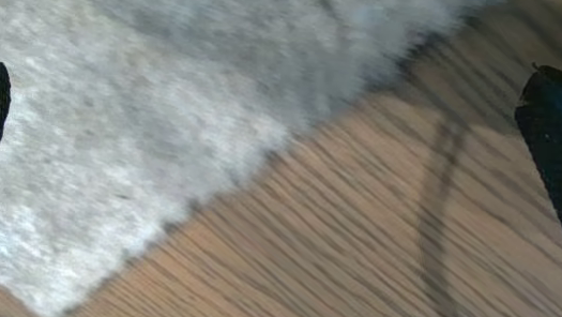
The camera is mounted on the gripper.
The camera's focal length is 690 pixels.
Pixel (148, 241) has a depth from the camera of 21 cm.
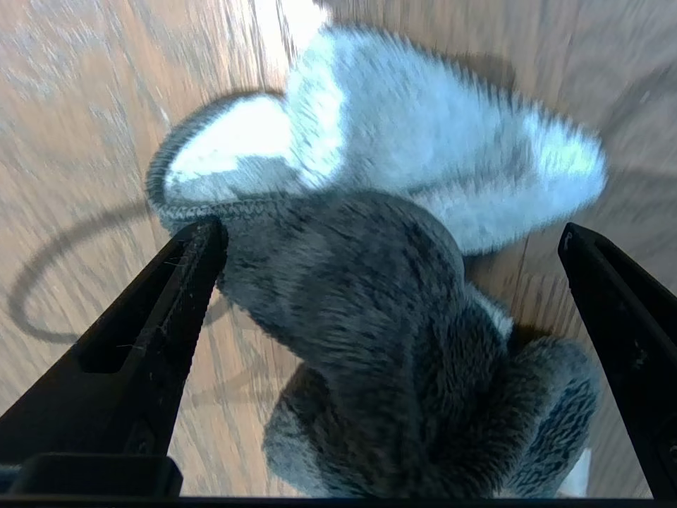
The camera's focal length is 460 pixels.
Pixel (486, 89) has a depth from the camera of 12 cm.
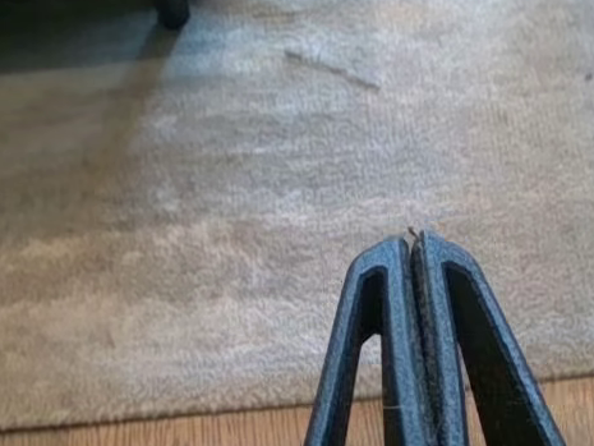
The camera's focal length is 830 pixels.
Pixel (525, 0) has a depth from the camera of 92 cm.
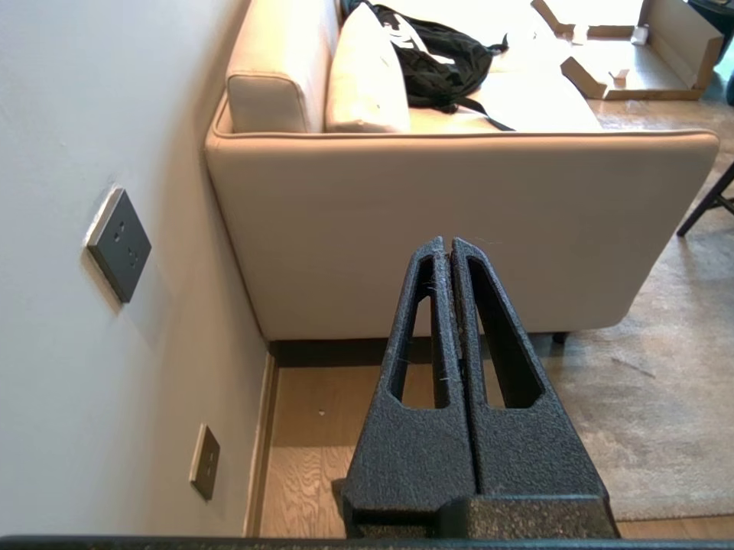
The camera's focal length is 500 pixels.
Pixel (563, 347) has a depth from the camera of 129 cm.
